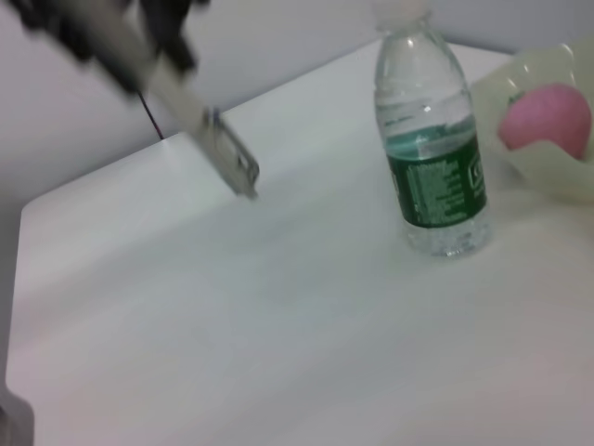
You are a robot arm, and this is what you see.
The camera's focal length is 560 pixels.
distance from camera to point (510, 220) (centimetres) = 40.7
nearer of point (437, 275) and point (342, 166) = point (437, 275)
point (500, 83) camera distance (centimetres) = 49.4
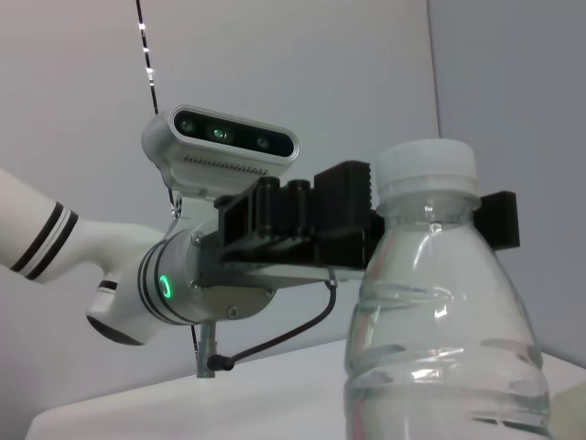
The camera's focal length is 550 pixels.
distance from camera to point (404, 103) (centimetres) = 81.5
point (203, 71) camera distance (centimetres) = 74.0
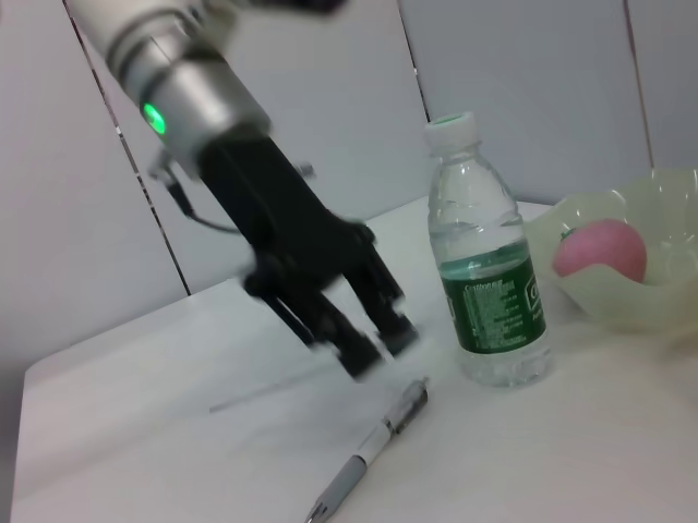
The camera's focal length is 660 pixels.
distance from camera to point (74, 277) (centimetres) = 80.0
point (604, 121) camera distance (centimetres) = 64.3
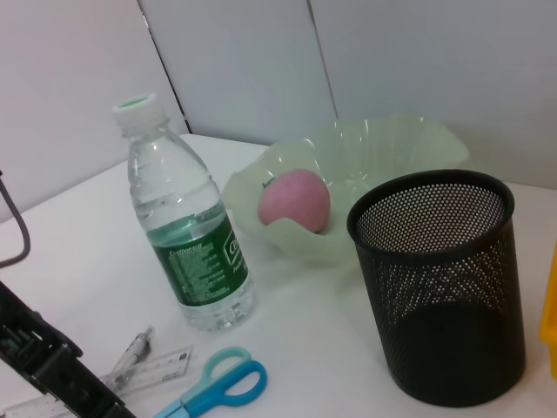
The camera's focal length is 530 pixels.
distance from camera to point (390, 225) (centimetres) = 31.1
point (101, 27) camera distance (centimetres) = 79.6
